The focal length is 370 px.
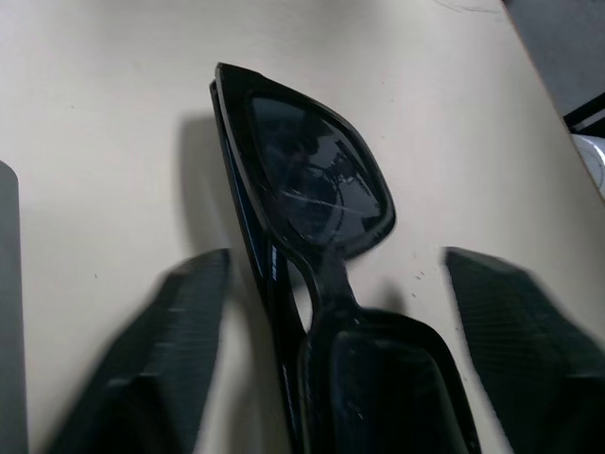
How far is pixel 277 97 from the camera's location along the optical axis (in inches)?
4.45

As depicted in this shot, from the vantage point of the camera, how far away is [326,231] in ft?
0.316

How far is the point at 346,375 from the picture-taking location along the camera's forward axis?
0.076 m

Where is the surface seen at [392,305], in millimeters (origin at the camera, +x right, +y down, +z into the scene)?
(26, 22, 107)

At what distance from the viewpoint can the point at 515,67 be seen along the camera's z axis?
159 mm

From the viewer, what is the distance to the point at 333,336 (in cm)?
7.8

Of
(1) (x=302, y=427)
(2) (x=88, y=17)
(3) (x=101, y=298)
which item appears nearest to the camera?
(1) (x=302, y=427)

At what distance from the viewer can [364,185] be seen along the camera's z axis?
0.366 ft

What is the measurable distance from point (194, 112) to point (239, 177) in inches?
1.50

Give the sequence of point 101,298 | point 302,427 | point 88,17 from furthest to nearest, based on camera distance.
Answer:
point 88,17
point 101,298
point 302,427

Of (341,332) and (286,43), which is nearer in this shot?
(341,332)

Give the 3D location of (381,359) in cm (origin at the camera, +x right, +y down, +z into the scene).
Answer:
(1.7, 2.8, 8.1)

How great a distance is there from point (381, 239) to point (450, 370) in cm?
4.0

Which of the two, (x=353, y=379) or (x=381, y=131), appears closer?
(x=353, y=379)

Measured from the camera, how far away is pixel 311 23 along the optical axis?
0.146 metres

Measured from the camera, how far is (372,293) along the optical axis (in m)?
0.108

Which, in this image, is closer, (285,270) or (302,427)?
(302,427)

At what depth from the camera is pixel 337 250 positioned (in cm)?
9.5

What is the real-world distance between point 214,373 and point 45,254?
0.177ft

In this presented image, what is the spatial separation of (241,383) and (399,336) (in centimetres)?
4.0

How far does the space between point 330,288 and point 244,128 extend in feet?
0.166

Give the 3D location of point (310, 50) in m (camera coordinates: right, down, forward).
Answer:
(0.002, -0.069, 0.140)
